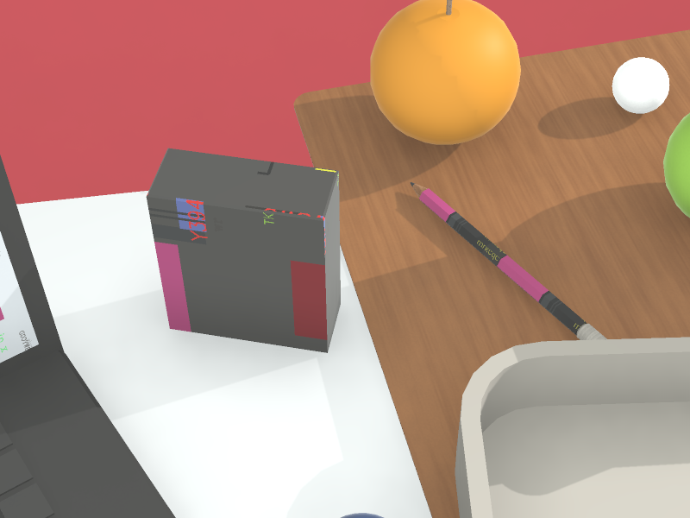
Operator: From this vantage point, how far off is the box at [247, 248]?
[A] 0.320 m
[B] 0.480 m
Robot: [B]
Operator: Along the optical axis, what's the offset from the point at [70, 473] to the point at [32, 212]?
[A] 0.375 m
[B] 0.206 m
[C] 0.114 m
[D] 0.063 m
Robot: [C]
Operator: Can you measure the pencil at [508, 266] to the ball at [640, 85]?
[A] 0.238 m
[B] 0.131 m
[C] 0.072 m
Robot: [B]
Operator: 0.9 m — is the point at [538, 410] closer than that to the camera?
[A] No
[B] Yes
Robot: [B]
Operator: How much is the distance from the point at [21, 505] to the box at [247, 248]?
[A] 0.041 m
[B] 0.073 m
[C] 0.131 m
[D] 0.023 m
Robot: [C]
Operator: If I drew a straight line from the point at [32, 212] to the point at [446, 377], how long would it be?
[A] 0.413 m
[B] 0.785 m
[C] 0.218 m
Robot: [C]
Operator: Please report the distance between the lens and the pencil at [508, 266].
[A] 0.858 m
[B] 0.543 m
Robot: [B]
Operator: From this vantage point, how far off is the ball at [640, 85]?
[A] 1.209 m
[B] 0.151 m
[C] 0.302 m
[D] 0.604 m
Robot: [D]
